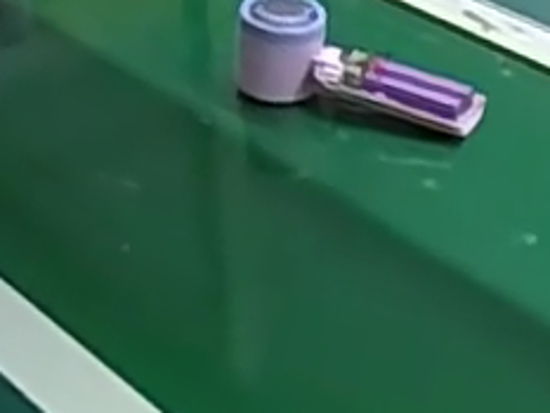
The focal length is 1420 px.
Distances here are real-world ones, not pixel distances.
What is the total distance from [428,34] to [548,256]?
0.269 meters

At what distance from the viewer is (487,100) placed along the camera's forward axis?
896 millimetres

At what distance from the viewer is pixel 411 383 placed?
683mm

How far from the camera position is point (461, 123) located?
865 mm

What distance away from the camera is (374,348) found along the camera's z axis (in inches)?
27.71

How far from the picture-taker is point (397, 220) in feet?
2.615

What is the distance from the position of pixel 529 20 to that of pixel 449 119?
0.169 m

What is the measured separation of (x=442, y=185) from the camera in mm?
826

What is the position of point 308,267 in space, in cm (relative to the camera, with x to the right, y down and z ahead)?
(1.8, 3.3, 76.0)

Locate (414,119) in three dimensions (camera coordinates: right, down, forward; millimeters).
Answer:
(86, -54, 868)

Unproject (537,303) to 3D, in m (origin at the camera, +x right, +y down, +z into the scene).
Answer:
(0.136, 0.050, 0.729)

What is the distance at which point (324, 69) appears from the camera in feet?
2.919

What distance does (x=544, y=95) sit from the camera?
2.969 feet

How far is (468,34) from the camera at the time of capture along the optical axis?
97.9cm
